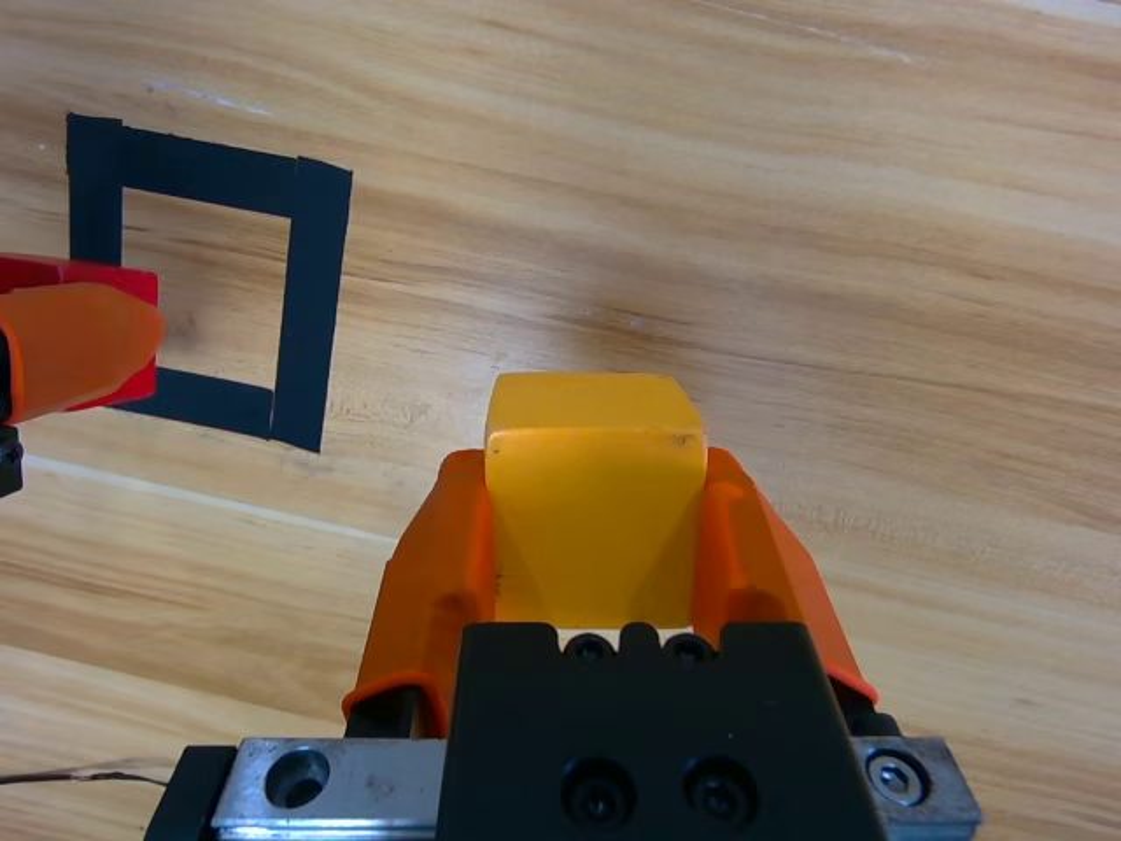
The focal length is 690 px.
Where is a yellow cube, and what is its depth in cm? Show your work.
Position in the image: (598, 456)
Opposite edges: (491, 500), (699, 500)
Size in pixels = 699 - 491 = 208 px
True size: about 4.0 cm
Distance from the camera = focal length * true size / size in pixels = 690 * 4.0 / 208 = 13.3 cm
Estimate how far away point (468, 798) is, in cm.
6.3
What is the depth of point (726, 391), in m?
0.24
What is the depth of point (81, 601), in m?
0.29
